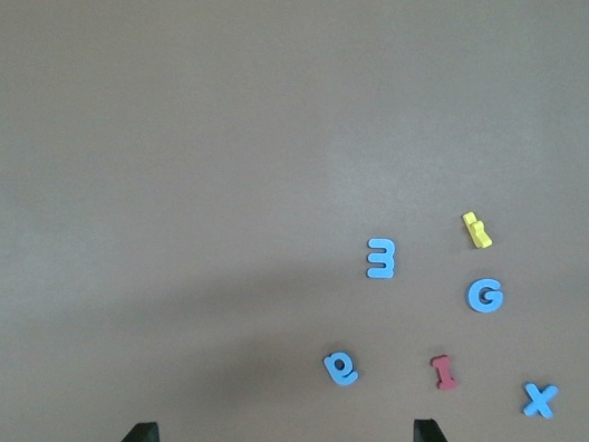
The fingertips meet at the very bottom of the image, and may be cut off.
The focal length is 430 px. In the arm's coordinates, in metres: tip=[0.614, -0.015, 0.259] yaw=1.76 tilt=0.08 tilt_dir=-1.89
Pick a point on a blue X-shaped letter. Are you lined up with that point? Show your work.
Blue X-shaped letter: pixel (540, 399)
Going straight down, the gripper lands at: (319, 311)
Gap right in the image ~ 0.207 m
Gap up in the image ~ -0.082 m
Image right, in the arm's axes = (cos(yaw), sin(yaw)) = (cos(1.76), sin(1.76)) = (-0.188, 0.982)
Image up, in the arm's axes = (-sin(yaw), cos(yaw)) = (-0.982, -0.188)
Move = gap right * image right + gap up * image up = 0.207 * (-0.188, 0.982) + (-0.082) * (-0.982, -0.188) = (0.042, 0.219) m
Goal = tip + move = (0.614, -0.015) + (0.042, 0.219) = (0.656, 0.204) m
Distance to move = sqrt(0.042**2 + 0.219**2) = 0.223 m
Lined up (within 0.02 m)? 0.223 >= 0.02, so no
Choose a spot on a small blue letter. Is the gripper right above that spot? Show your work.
Small blue letter: pixel (344, 376)
Going straight down, the gripper lands at: (319, 311)
Gap right in the image ~ 0.023 m
Gap up in the image ~ -0.062 m
Image right, in the arm's axes = (cos(yaw), sin(yaw)) = (cos(1.76), sin(1.76)) = (-0.188, 0.982)
Image up, in the arm's axes = (-sin(yaw), cos(yaw)) = (-0.982, -0.188)
Move = gap right * image right + gap up * image up = 0.023 * (-0.188, 0.982) + (-0.062) * (-0.982, -0.188) = (0.057, 0.034) m
Goal = tip + move = (0.614, -0.015) + (0.057, 0.034) = (0.671, 0.019) m
Distance to move = sqrt(0.057**2 + 0.034**2) = 0.066 m
Lined up (within 0.02 m)? 0.066 >= 0.02, so no
